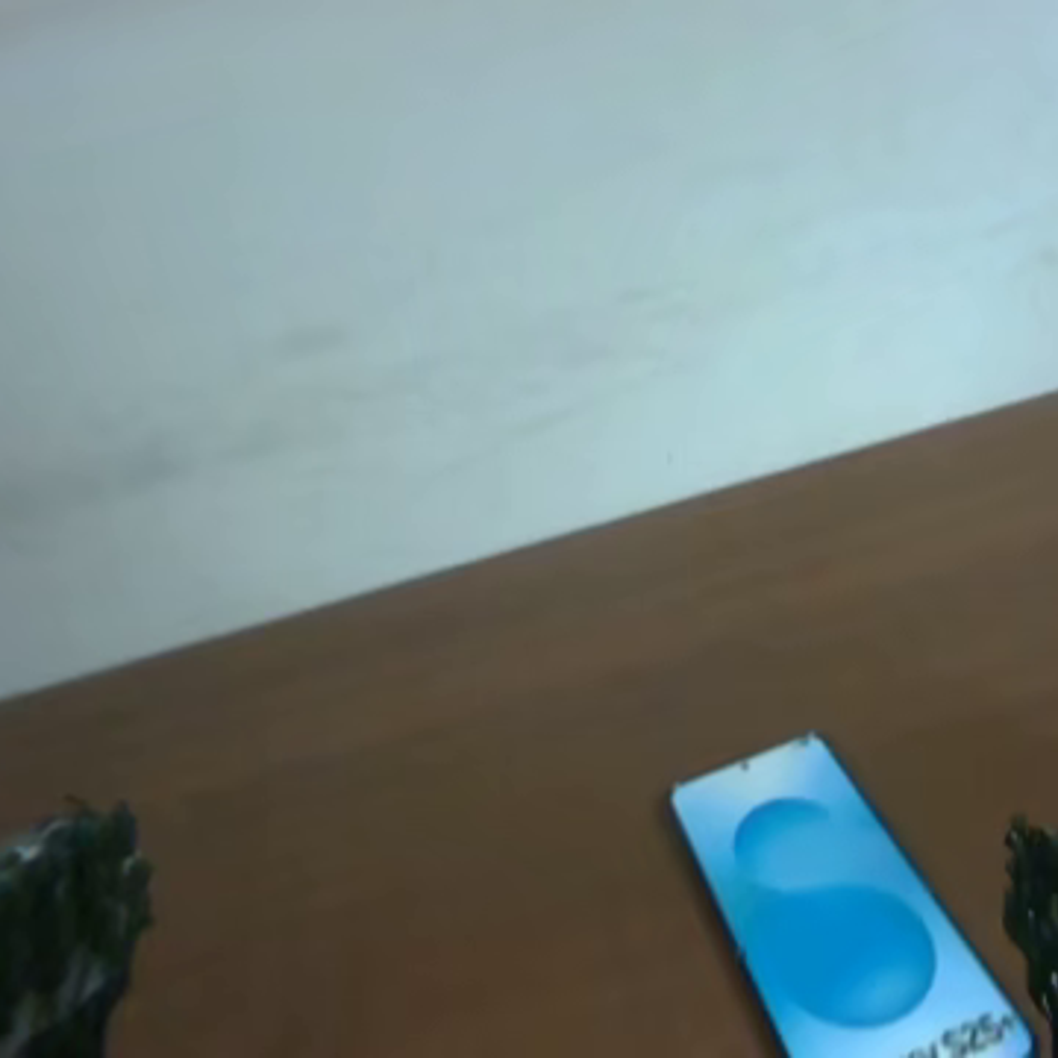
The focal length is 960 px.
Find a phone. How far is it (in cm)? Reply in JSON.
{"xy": [871, 980], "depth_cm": 32.9}
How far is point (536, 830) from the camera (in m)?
0.43
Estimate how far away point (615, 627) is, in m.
0.54
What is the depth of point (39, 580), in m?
0.59
